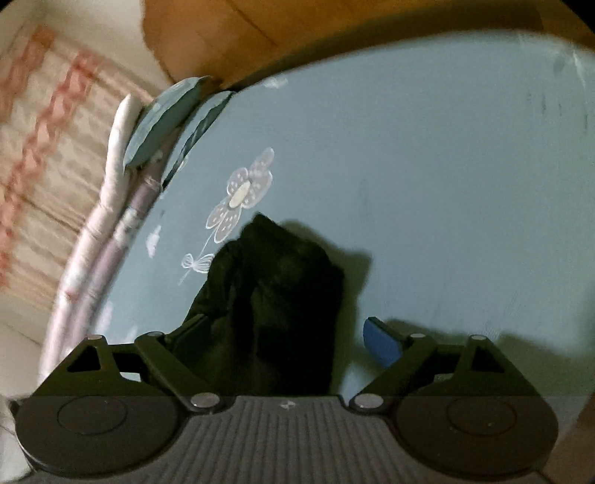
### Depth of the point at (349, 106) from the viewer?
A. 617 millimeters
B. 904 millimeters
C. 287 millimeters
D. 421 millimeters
C.

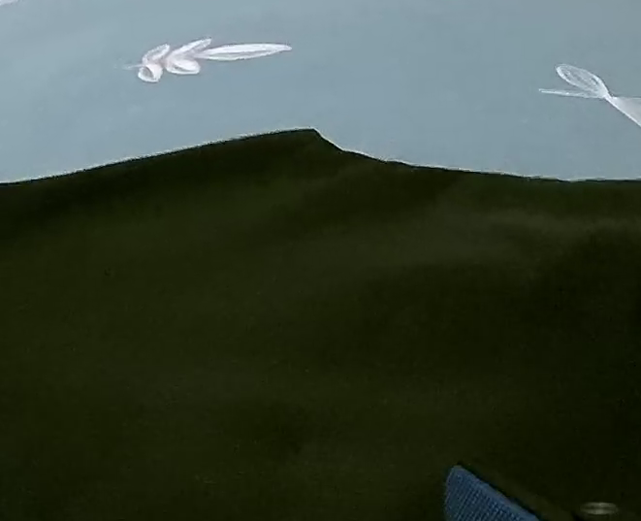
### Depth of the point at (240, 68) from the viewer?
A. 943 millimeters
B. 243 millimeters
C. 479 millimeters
C.

